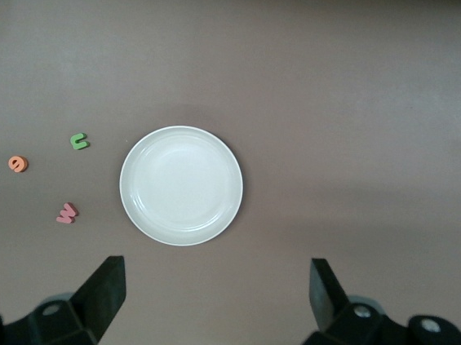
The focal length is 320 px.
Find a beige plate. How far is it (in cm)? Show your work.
Pixel: (181, 185)
Endpoints: (119, 185), (242, 185)
Size in pixels = 242 - 119 = 123 px
Real size: about 19.9 cm
Depth = focal length * real size / size in pixels = 320 * 19.9 / 123 = 51.8 cm
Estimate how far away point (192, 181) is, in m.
0.53
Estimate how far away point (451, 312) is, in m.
0.56
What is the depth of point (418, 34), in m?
0.51
